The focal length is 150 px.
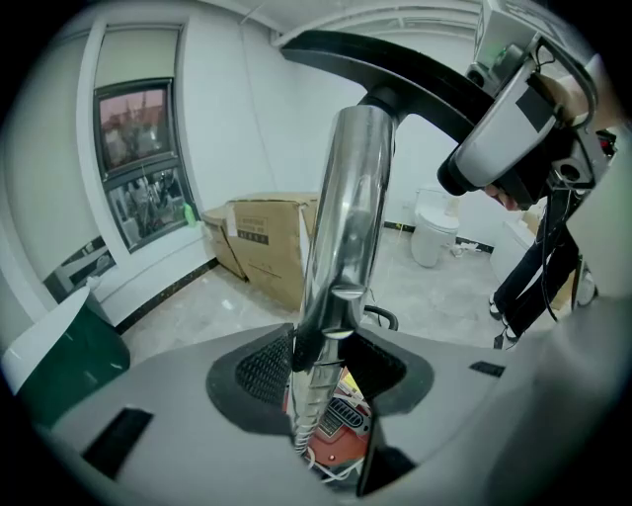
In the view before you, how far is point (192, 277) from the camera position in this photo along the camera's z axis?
1.113m

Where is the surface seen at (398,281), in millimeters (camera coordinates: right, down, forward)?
(611, 232, 1058)

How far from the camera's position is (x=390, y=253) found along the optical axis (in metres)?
1.386

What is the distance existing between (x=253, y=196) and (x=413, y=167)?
1.721m

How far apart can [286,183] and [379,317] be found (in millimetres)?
1809

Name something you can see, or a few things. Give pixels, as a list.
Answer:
- chrome vacuum wand (346, 218)
- black nozzle (395, 70)

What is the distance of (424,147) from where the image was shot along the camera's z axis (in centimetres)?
125.0

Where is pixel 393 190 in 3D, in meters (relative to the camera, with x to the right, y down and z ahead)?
(0.913, -0.749, 1.648)

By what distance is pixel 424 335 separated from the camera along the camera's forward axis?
674 mm

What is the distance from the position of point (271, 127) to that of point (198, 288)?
1824 mm

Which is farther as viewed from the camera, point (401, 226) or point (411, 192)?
point (401, 226)

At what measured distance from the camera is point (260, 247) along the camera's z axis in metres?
0.673

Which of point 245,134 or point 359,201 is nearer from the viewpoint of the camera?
point 359,201

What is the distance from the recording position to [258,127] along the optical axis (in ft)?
4.111

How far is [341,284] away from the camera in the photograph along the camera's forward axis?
0.080 meters

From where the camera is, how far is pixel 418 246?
47.33 inches

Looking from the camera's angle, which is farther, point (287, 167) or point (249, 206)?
point (287, 167)

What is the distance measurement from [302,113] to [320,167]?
0.817 m
